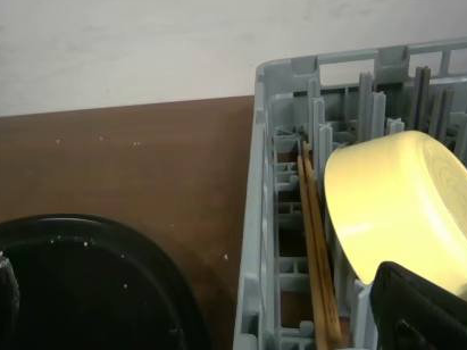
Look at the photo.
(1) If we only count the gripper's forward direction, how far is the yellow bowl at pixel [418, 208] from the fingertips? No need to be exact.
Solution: 0.08 metres forward.
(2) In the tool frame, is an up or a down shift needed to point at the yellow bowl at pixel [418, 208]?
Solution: The gripper should go down.
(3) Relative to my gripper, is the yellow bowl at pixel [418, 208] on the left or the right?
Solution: The answer is right.
